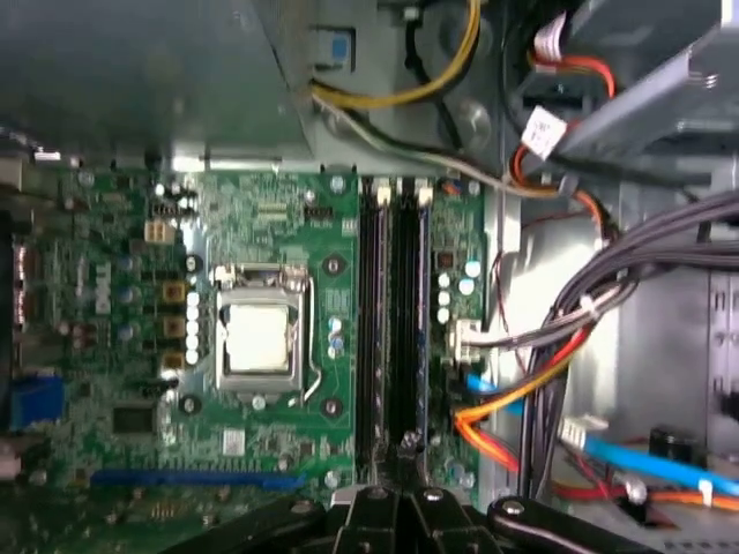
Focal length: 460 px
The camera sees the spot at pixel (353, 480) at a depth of 0.240 metres.
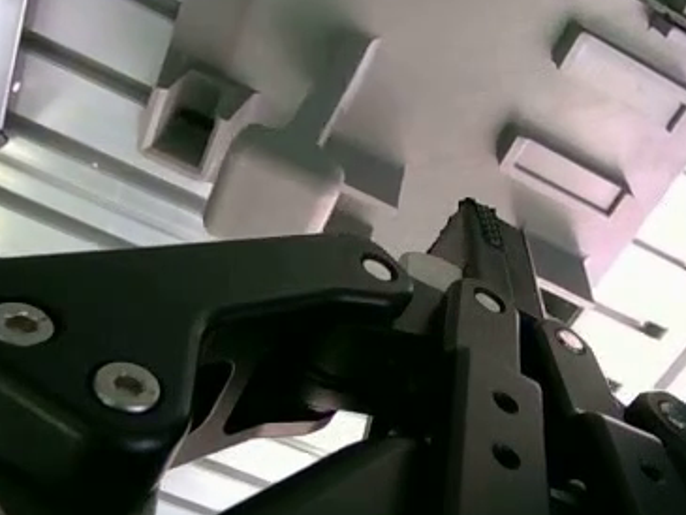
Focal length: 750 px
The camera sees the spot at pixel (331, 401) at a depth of 0.118 metres.
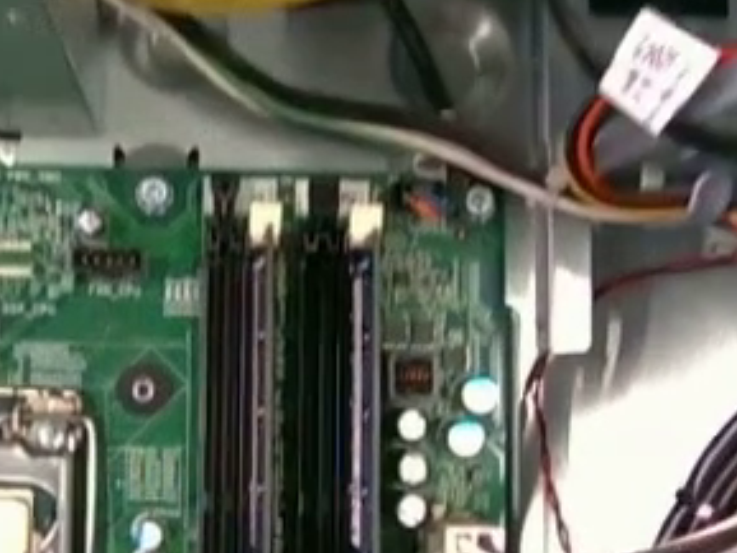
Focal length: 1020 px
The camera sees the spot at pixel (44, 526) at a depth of 0.205 metres.
